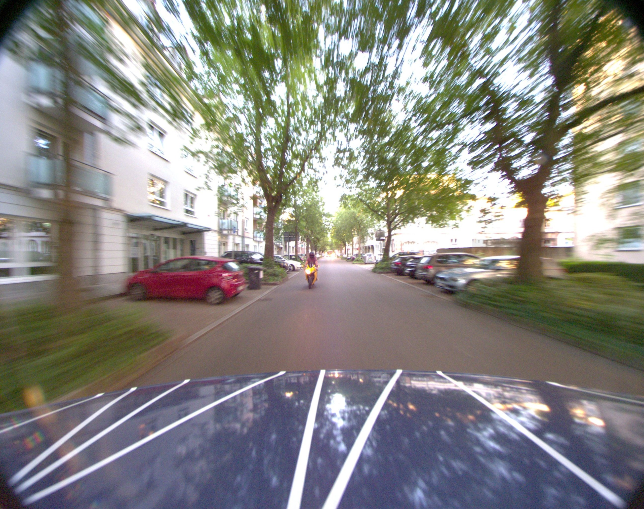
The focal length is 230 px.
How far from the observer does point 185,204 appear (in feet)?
48.2

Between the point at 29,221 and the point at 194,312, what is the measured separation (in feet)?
19.5

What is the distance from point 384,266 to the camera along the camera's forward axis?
18.6m

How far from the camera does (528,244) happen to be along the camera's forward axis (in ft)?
17.9

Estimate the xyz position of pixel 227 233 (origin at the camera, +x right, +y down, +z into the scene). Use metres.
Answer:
(-8.13, -1.96, 19.24)

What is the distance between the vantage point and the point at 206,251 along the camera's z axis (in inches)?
670

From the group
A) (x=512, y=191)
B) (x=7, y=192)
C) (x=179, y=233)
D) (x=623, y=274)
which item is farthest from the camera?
(x=179, y=233)

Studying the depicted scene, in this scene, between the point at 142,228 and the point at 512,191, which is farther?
the point at 142,228

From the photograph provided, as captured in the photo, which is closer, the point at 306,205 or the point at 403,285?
the point at 403,285

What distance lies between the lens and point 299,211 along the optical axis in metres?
20.7

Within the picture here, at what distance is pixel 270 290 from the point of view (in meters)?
10.7

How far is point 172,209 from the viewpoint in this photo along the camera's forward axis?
13.4m

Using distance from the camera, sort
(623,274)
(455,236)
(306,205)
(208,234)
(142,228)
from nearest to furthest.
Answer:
1. (623,274)
2. (142,228)
3. (208,234)
4. (306,205)
5. (455,236)

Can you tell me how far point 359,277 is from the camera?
15589 millimetres

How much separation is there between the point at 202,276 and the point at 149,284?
160 centimetres

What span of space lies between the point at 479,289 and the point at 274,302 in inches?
257

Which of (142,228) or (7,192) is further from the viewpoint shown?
(142,228)

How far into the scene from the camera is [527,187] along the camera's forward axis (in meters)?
5.49

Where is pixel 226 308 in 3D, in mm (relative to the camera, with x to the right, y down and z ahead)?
(-3055, 1641, 7181)

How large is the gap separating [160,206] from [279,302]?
1090cm

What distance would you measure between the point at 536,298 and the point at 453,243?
3347 centimetres

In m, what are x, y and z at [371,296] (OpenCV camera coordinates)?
(1.87, 1.54, 8.83)

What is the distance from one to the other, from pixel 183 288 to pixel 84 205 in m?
4.83
